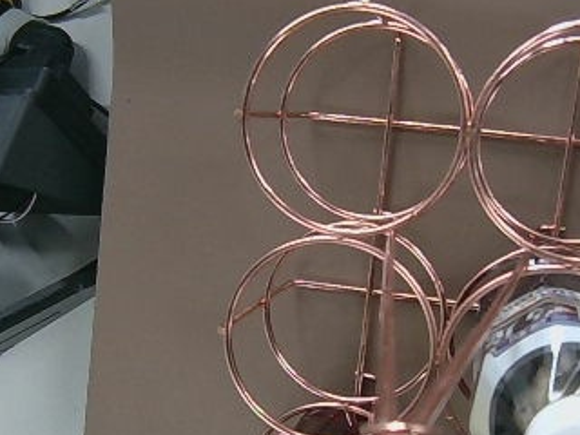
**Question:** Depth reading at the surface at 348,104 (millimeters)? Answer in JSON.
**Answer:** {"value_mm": 436}

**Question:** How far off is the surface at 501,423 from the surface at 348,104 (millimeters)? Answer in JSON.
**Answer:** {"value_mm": 208}

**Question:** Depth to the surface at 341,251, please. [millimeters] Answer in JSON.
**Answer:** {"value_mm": 443}

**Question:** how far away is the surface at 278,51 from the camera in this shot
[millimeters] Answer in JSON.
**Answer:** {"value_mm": 442}

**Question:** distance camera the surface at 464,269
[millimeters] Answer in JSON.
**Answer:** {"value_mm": 429}

